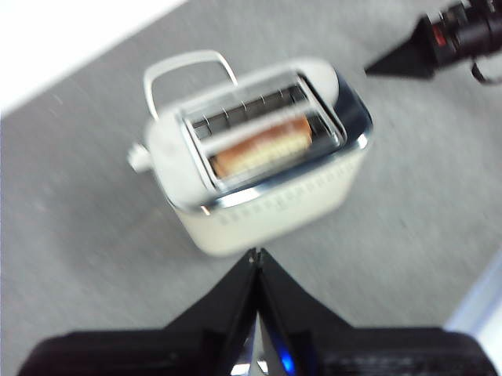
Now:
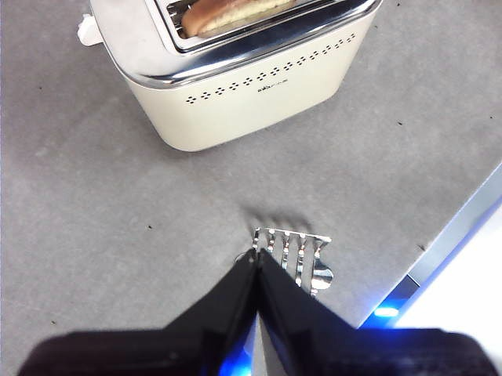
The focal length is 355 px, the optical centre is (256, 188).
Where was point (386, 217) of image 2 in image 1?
[399, 313]
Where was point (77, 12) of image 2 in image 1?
[130, 144]
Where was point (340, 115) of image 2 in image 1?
[348, 219]
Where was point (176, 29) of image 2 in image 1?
[213, 171]
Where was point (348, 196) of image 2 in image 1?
[362, 293]
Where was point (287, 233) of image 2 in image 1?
hidden
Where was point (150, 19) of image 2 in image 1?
[194, 163]
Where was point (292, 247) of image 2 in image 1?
hidden
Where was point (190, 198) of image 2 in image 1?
hidden
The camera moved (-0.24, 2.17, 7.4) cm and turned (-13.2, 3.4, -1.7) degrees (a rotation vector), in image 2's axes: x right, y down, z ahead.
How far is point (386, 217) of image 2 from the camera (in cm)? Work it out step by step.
Match in image 1: (399, 313)
Lens distortion: small
Corrected for the turn = (399, 313) rotated by (13.2, -3.4, 1.7) degrees = (366, 228)
Shift in x = 366 − 386 = -20 px
Pixels from centre = 366 − 256 = 110 px
Depth = (focal length × move right − pixels from centre × move ahead) / shift = (355 × (-0.24) − 110 × 7.4) / (-20) = (-85.2 − 814) / (-20) = -899.2 / (-20) = 45.0 cm
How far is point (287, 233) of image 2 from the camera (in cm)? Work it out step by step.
Match in image 1: hidden, so can't triangulate
Estimated depth ≈ 43.8 cm
